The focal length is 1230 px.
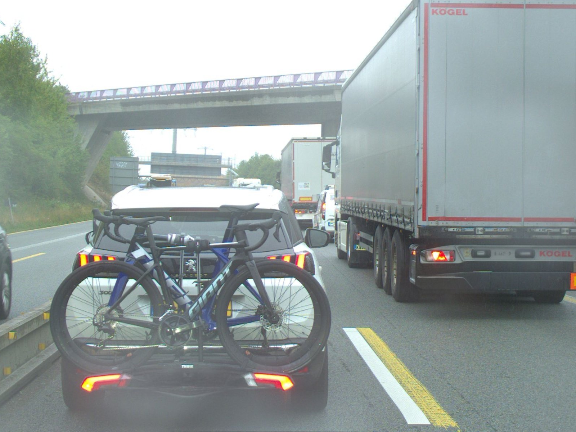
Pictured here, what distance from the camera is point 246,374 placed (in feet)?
23.5

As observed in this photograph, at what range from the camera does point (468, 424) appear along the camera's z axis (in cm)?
821

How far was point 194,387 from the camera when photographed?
279 inches

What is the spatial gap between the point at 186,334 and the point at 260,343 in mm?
702

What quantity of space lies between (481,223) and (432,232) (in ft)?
1.92

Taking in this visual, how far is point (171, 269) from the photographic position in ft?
23.8

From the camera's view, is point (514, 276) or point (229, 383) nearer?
point (229, 383)

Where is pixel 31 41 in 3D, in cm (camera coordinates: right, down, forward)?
(-1535, -1035, 7353)

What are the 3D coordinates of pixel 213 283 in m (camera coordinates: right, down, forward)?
(-0.43, 0.39, 7.18)

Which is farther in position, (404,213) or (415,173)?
(404,213)

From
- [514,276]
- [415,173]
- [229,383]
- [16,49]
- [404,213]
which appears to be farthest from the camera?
[16,49]

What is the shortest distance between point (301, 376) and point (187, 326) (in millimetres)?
717

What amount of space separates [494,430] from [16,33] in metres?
68.7

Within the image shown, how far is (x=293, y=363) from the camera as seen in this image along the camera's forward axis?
7180mm

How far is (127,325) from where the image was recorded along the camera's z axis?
7225 mm

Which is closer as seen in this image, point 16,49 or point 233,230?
point 233,230

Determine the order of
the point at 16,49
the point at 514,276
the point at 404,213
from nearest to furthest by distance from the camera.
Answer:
the point at 404,213 < the point at 514,276 < the point at 16,49

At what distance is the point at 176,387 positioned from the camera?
7.11 metres

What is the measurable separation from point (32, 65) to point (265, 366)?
67741 millimetres

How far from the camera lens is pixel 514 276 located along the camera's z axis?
19810mm

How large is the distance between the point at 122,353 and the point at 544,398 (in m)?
3.79

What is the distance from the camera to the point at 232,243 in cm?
733

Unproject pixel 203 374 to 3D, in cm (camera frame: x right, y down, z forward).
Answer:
(-48, 91, 711)
